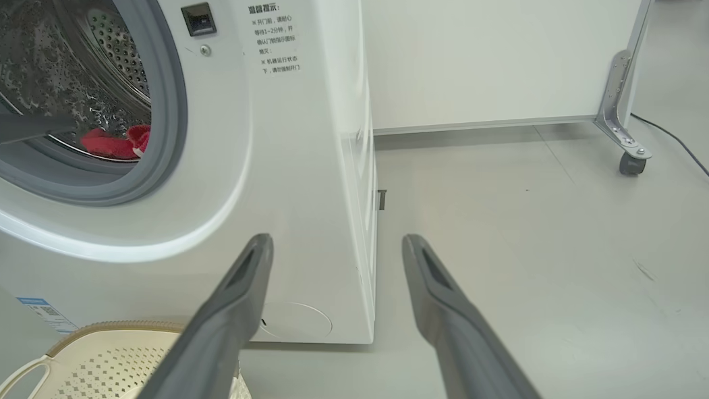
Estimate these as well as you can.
Question: How distant is the washing machine at [297, 173] from point [66, 249], in cm? Don't use digits.
Answer: Thirty-three centimetres

Question: I'd like the distance from the camera to the washing machine at [297, 173]. Answer in cm. Don't use digits.
Answer: Twenty-nine centimetres

Question: In terms of distance to the camera, which is greater: point [66, 249] or point [208, 86]?
Answer: Point [66, 249]

